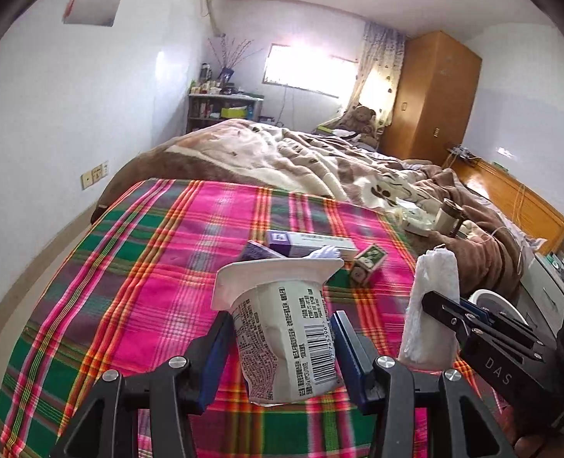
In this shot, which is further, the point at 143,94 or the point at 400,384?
the point at 143,94

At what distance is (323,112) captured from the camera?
2.44 metres

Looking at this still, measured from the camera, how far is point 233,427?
0.419ft

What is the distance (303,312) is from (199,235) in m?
0.27

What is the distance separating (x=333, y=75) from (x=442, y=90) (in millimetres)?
1201

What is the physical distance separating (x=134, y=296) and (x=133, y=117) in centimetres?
158.5

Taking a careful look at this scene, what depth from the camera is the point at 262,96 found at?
236.5cm

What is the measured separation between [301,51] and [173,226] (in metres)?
2.68

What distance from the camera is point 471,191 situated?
138.9cm

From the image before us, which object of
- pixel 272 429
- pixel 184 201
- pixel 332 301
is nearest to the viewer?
pixel 272 429

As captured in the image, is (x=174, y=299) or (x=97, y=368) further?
(x=174, y=299)

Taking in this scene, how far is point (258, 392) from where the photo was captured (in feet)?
0.26

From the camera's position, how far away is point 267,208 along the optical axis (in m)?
0.42

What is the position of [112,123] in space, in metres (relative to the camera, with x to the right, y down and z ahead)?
(-1.007, -0.671, 1.063)

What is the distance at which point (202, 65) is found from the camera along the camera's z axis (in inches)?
78.12

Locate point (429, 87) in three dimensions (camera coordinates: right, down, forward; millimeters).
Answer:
(1267, -1288, 1508)

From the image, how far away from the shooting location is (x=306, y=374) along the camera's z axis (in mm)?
78

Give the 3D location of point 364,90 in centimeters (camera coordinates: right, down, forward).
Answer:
(88.3, -154.2, 218.8)

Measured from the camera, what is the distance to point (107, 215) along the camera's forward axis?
12.31 inches

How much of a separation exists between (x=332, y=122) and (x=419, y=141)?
94.5 cm

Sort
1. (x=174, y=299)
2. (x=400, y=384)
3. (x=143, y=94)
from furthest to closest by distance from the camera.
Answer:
(x=143, y=94) → (x=174, y=299) → (x=400, y=384)

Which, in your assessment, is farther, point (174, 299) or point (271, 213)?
point (271, 213)

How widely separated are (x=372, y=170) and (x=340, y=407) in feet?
2.97
